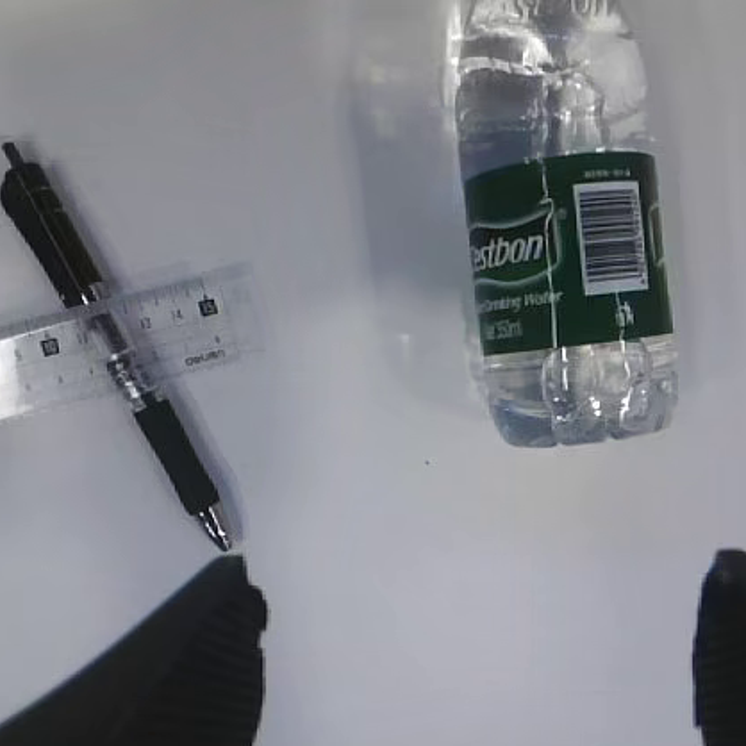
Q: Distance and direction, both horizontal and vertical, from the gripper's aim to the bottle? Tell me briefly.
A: Just 26 mm to the right and 30 mm up.
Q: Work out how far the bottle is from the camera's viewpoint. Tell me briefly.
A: 246 mm, roughly.
